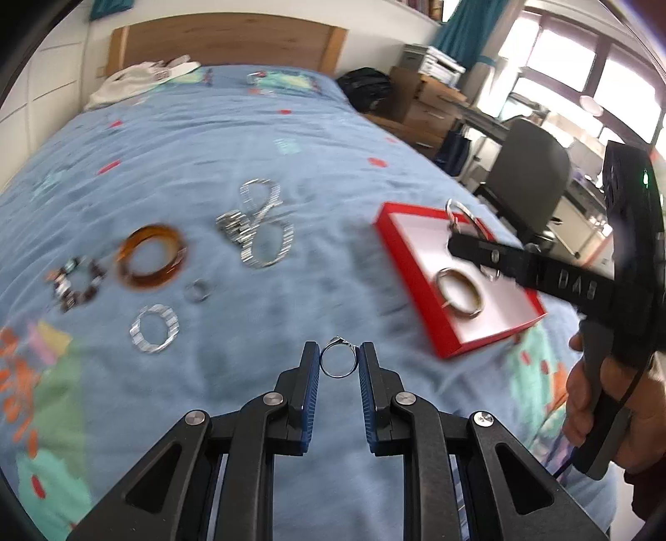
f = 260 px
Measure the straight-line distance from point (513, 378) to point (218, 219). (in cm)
38.6 centimeters
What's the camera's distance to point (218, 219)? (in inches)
10.1 inches
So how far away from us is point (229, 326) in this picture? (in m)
0.195 meters
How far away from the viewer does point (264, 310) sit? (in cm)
21.2 centimeters
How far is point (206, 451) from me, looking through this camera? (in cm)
6.0 centimeters
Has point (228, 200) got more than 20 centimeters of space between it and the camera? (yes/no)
Yes
